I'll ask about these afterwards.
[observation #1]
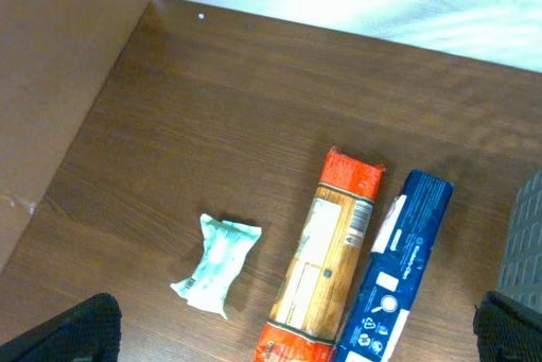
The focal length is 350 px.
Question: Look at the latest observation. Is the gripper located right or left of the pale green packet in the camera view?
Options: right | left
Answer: right

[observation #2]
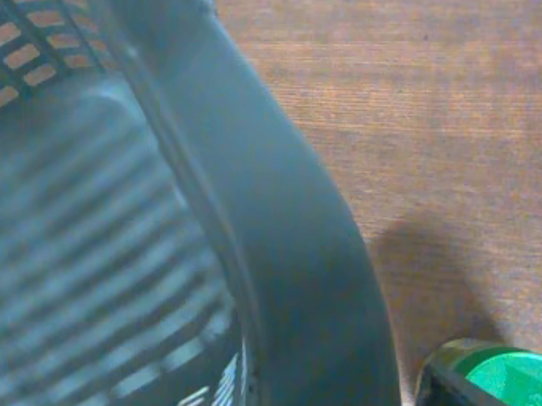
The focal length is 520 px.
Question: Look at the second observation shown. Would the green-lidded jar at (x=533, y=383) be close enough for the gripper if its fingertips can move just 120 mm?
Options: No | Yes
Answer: No

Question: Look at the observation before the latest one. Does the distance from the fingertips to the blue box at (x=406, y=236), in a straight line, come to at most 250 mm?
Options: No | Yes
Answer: No

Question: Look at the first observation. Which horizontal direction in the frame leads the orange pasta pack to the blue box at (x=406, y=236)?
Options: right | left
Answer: right

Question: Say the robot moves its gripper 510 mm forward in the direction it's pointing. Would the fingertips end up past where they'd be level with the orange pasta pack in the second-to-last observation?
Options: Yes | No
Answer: Yes

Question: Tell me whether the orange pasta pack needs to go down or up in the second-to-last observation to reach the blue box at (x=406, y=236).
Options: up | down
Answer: up

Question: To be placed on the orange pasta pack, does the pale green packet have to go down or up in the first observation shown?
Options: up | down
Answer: down

